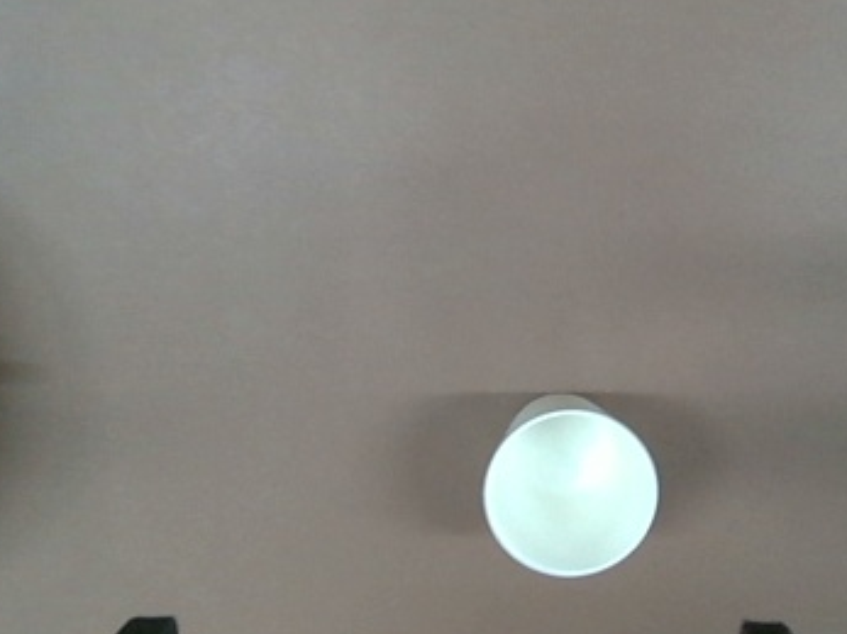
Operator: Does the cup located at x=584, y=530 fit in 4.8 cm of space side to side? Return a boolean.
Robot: false
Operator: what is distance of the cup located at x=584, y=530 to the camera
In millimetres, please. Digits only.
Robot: 429
